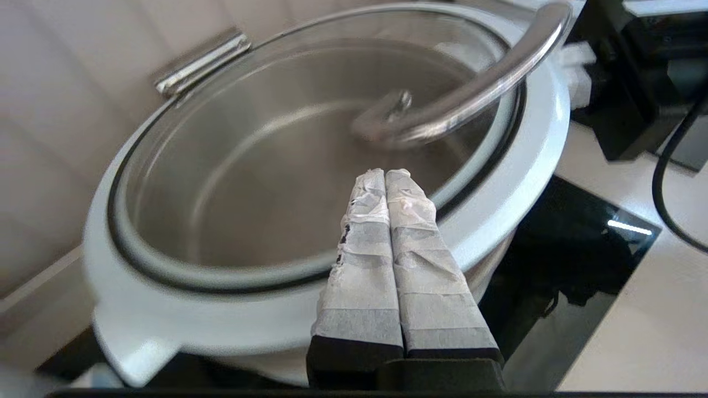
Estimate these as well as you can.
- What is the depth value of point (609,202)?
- 14.5 inches
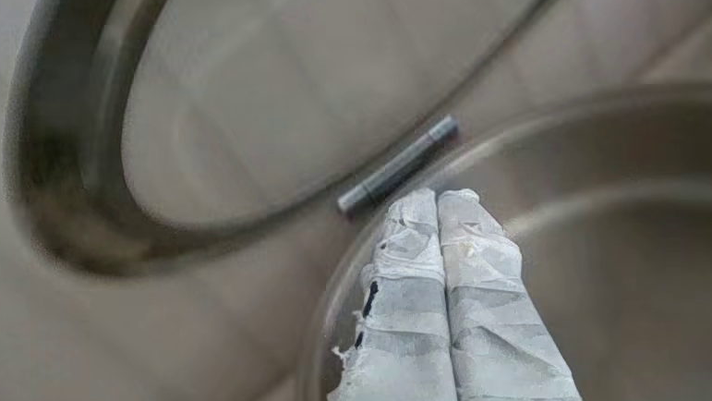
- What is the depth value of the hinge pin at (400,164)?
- 18.2 inches
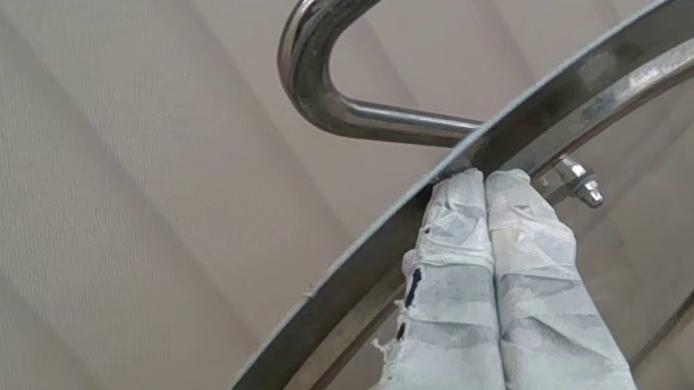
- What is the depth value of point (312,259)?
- 14.2 inches
